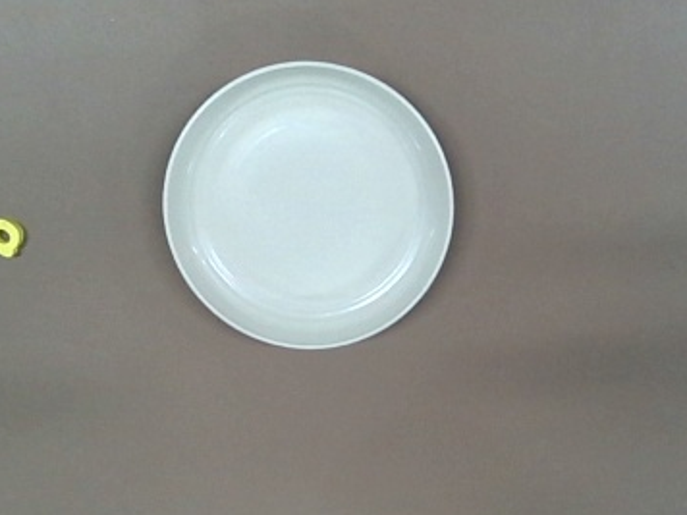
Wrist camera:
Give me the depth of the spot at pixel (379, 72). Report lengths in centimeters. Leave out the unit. 51.5
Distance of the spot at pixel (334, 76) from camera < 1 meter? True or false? True.
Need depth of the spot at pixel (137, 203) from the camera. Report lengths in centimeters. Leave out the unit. 54.0
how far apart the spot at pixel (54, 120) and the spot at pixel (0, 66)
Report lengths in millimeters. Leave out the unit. 50
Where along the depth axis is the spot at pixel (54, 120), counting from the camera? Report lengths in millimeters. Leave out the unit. 528
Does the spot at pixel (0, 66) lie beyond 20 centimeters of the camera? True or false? True.
